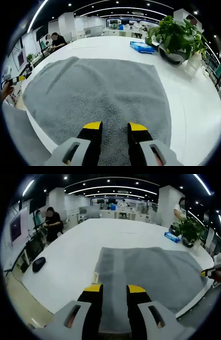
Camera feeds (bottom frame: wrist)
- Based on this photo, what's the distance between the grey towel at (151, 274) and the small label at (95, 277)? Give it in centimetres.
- 20.4 cm.
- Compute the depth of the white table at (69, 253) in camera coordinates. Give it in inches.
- 12.9 in.
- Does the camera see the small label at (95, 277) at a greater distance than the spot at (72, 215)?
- No.
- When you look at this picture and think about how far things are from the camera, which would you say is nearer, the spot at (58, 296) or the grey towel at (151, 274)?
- The spot at (58, 296).
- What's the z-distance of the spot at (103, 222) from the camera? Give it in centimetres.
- 82.4 cm.
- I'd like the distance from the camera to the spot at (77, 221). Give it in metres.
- 2.526 m.
